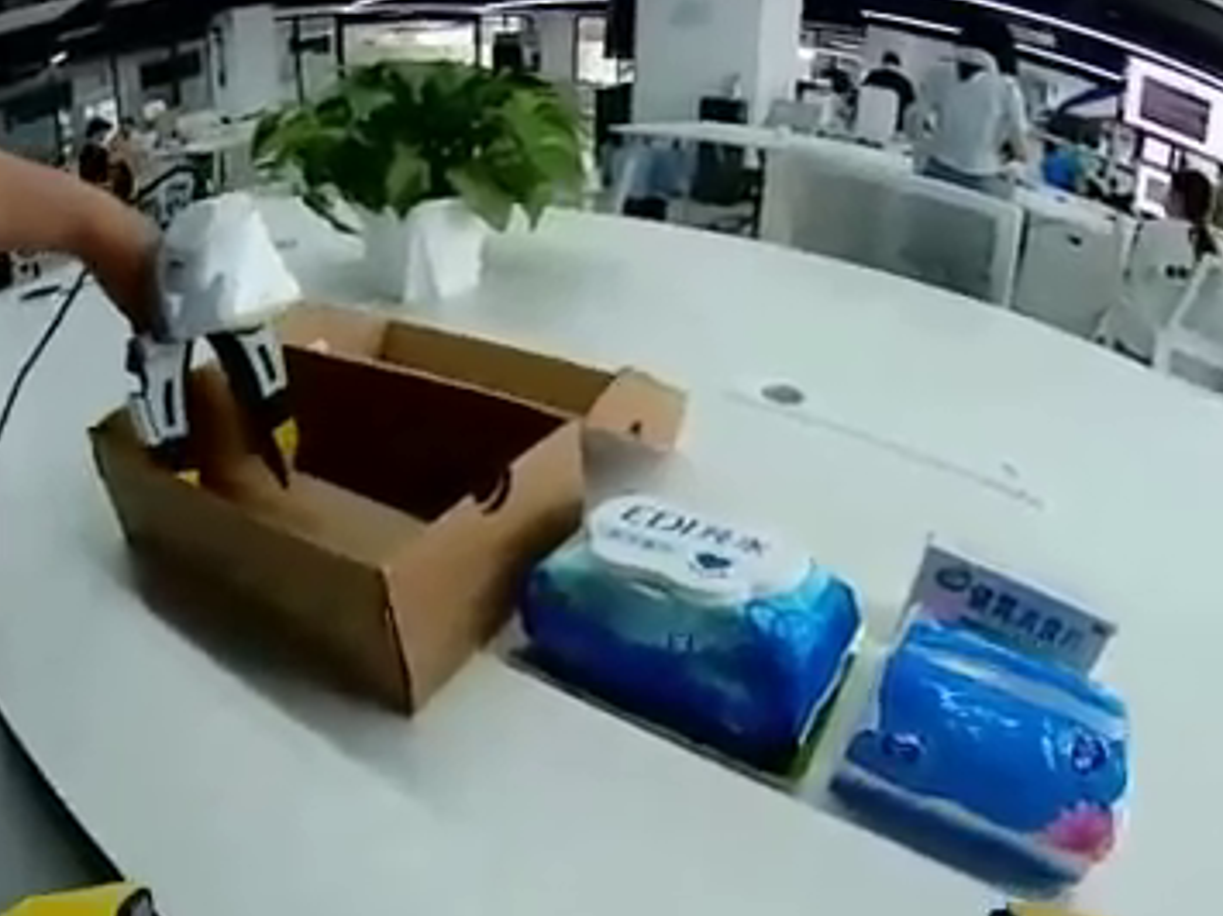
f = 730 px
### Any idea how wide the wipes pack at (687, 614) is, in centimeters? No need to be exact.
10 cm

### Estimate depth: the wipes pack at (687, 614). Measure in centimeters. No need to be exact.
31 cm

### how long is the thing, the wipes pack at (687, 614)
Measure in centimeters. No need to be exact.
14 cm

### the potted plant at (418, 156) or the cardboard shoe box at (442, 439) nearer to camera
the cardboard shoe box

